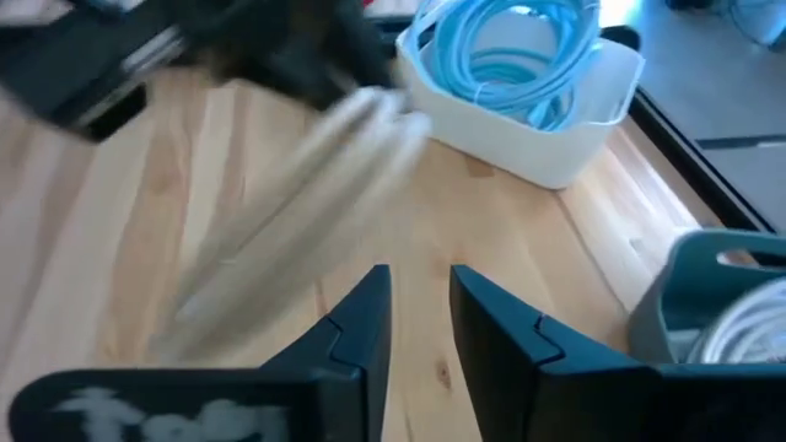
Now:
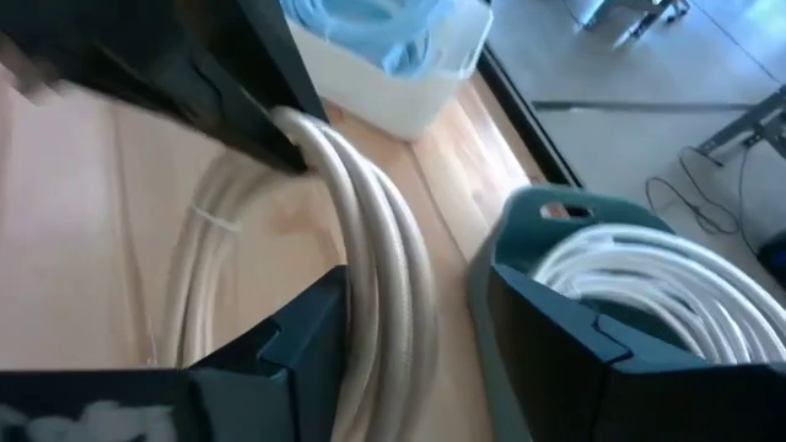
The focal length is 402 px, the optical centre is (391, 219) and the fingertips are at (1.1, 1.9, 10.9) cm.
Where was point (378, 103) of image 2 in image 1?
[525, 157]
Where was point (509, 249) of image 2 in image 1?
[678, 300]
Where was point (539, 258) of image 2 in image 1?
[719, 312]
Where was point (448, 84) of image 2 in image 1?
[597, 131]
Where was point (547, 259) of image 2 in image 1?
[729, 313]
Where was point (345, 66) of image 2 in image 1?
[491, 126]
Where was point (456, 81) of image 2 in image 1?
[605, 128]
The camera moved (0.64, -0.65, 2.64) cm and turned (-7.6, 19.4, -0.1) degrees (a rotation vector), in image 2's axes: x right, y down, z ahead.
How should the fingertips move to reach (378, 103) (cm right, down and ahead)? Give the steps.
Match in image 1: (525, 157)
Lens distortion: small
Corrected for the turn = (525, 157) rotated by (7.6, -19.4, 0.1) degrees = (386, 105)
Disparity in x = 386 − 378 = 8 px, too small to triangulate
Depth by eye ≈ 32.0 cm
Right of the camera = (x − centre x) × depth ÷ focal length = (378 − 391) × 32.0 ÷ 402 = -1.0 cm
Down from the camera = (y − centre y) × depth ÷ focal length = (103 − 219) × 32.0 ÷ 402 = -9.2 cm
From the fingertips = (right, down, depth) − fingertips = (-1.0, -9.2, 32.0) − (1.1, 1.9, 10.9) = (-2.1, -11.1, 21.1) cm
Between the fingers? no
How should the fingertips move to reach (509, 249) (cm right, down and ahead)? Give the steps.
Match in image 1: (678, 300)
Lens distortion: small, but there's too little parallax to triangulate reliably
Depth by eye ≈ 29.8 cm
Right of the camera = (x − centre x) × depth ÷ focal length = (509 − 391) × 29.8 ÷ 402 = 8.7 cm
Down from the camera = (y − centre y) × depth ÷ focal length = (249 − 219) × 29.8 ÷ 402 = 2.2 cm
From the fingertips = (right, down, depth) − fingertips = (8.7, 2.2, 29.8) − (1.1, 1.9, 10.9) = (7.6, 0.3, 18.9) cm
Between the fingers? no
